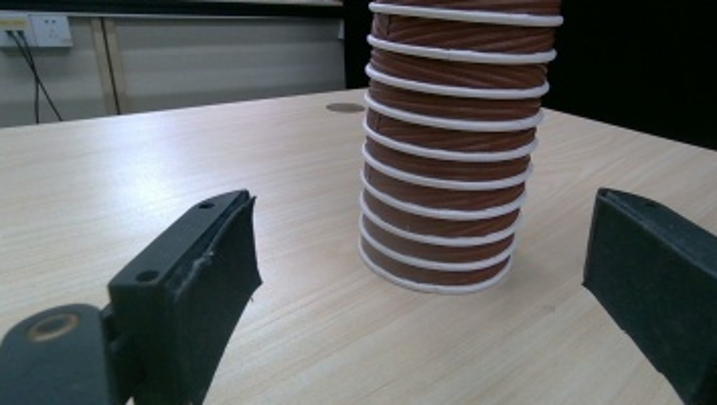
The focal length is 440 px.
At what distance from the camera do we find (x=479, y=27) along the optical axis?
0.546 feet

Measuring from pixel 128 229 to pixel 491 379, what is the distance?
21.4cm

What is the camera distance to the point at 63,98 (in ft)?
4.449

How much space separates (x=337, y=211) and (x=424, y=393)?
15.0 centimetres

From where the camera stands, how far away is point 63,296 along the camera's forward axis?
0.208 m

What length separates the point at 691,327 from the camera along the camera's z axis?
0.229 ft

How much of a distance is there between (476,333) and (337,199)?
0.148 m

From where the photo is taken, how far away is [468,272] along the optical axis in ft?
0.702

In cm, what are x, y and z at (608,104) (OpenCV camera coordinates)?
(41.9, -16.4, 70.7)

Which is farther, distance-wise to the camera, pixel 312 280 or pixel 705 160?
pixel 705 160

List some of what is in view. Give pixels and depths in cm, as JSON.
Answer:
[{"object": "socket", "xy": [31, 29], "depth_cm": 123.8}]

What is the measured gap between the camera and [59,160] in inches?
13.85

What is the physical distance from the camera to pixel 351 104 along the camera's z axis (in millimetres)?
564

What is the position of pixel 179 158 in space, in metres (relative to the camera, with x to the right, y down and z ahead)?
(-0.148, -0.036, 0.370)

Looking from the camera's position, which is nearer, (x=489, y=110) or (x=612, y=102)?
(x=489, y=110)

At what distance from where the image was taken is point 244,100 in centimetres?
168.4

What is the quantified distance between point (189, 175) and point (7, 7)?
127.1 cm

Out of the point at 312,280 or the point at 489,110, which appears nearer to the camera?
the point at 489,110
